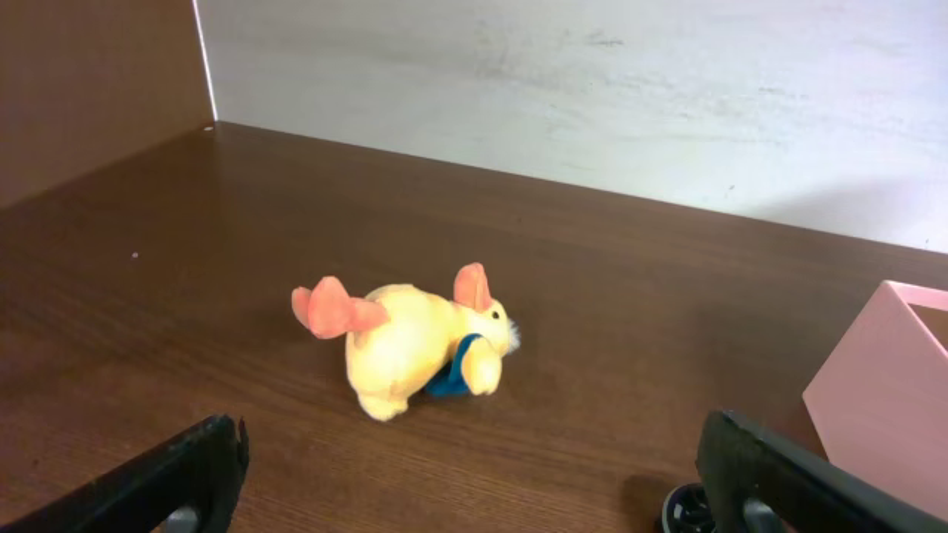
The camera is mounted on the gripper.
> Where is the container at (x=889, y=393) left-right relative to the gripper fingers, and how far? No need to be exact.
9 inches to the right
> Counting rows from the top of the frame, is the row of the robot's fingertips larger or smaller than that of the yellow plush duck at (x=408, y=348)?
Larger
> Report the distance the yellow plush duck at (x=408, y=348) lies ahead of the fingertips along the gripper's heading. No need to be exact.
Roughly 6 inches
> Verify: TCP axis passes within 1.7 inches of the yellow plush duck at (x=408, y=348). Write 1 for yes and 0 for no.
0
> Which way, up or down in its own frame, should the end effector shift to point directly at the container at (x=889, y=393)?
Down
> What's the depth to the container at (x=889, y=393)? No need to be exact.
Roughly 10 inches
